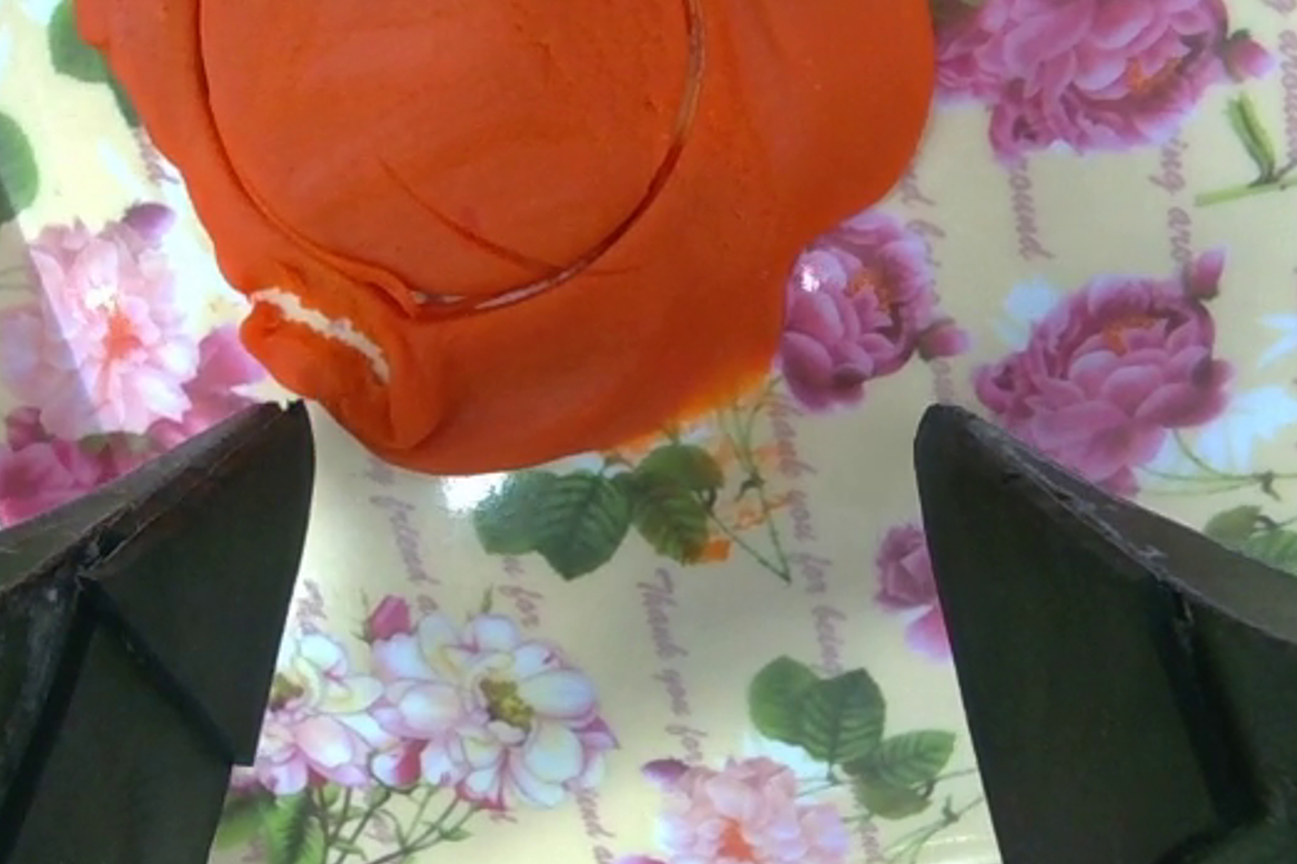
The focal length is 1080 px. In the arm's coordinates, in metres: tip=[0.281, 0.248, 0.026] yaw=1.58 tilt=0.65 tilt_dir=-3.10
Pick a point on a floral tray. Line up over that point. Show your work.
Floral tray: at (1226, 250)
Going straight down, the gripper lands at: (608, 416)
Error right in the image ≈ 0.085 m
Error up in the image ≈ 0.025 m
Image right, in the arm's axes = (cos(yaw), sin(yaw)) = (cos(1.58), sin(1.58)) = (-0.009, 1.000)
Image up, in the arm's axes = (-sin(yaw), cos(yaw)) = (-1.000, -0.009)
Move = error right * image right + error up * image up = 0.085 * (-0.009, 1.000) + 0.025 * (-1.000, -0.009) = (-0.026, 0.085) m
New position = tip + move = (0.281, 0.248) + (-0.026, 0.085) = (0.255, 0.333) m
Length of the move = sqrt((-0.026)^2 + 0.085^2) = 0.089 m
Lined up before moving (within 0.02 m)? 0.089 >= 0.02, so no
